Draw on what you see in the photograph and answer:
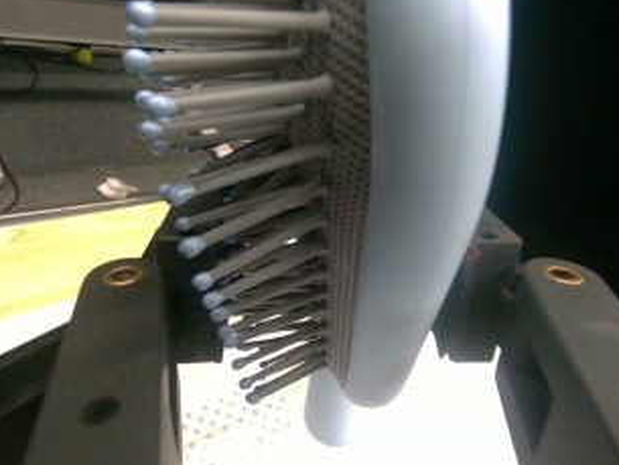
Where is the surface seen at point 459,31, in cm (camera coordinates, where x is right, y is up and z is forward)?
(1.7, 2.2, 4.9)

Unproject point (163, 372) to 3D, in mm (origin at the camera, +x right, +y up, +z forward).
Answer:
(-20, -19, 58)

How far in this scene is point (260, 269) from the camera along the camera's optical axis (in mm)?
83

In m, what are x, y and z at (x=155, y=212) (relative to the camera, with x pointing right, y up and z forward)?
(-0.149, 0.019, 0.420)

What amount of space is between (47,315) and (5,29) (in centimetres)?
135.1

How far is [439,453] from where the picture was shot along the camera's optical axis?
329mm

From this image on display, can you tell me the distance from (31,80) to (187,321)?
5.982 feet

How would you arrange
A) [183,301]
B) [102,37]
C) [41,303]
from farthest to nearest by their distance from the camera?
[102,37] → [41,303] → [183,301]

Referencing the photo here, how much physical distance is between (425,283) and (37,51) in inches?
80.36

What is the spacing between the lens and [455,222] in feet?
0.201

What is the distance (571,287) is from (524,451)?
2.9cm

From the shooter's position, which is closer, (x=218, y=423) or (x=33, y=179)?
(x=218, y=423)

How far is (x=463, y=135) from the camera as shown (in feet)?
0.178

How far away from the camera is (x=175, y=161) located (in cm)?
148.7

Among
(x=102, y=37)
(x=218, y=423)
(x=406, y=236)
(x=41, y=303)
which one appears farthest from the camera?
(x=102, y=37)

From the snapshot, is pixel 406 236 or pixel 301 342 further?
pixel 301 342

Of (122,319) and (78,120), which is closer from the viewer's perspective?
(122,319)

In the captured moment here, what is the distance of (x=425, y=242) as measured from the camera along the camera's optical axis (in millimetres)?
63

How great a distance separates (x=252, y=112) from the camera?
0.216 feet

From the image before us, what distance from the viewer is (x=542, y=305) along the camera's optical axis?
72 mm

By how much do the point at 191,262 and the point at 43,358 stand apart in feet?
0.095

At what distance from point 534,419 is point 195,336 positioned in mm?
63

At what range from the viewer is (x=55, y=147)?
1.339 metres
